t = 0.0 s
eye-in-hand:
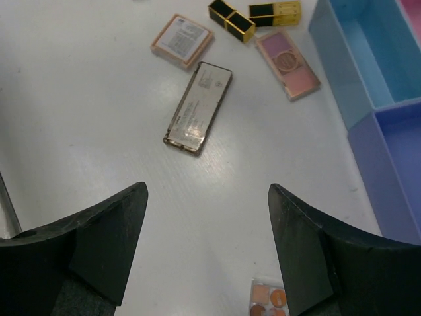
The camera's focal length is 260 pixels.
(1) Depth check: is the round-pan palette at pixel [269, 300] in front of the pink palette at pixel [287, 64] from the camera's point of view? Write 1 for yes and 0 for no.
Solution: 1
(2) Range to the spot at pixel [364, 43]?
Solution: Roughly 35.4 cm.
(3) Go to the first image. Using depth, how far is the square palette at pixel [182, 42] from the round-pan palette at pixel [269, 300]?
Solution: Roughly 36.2 cm.
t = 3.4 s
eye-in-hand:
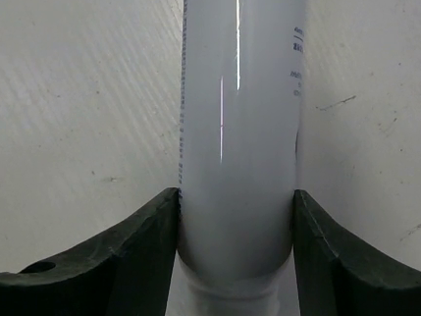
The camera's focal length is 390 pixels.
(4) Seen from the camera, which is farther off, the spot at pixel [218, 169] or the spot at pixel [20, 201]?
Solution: The spot at pixel [20, 201].
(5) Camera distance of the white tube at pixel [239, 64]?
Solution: Roughly 12.5 cm.
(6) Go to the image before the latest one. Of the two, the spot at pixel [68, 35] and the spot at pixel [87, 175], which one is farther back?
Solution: The spot at pixel [68, 35].
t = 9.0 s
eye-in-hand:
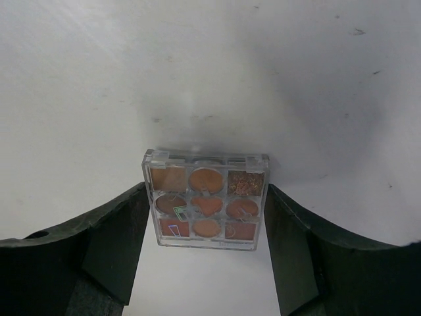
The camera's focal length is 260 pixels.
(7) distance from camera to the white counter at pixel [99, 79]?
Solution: Roughly 11.9 cm.
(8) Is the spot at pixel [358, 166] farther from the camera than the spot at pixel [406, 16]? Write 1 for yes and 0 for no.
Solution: 1
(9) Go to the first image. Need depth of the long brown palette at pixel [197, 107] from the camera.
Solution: Roughly 35.2 cm.
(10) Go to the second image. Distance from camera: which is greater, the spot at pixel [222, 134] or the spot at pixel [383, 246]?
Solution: The spot at pixel [383, 246].
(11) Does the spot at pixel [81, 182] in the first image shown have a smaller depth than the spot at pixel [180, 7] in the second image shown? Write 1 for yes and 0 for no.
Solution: 0
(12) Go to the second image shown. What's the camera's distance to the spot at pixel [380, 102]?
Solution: Roughly 15.4 cm.
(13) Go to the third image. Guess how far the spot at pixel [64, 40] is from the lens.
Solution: Roughly 11.0 cm.
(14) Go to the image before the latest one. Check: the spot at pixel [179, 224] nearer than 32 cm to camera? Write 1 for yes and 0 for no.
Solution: 1
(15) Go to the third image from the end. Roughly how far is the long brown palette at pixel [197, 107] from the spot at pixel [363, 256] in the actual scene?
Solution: Roughly 31.7 cm.
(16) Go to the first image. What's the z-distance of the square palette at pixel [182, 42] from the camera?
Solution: Roughly 37.9 cm.
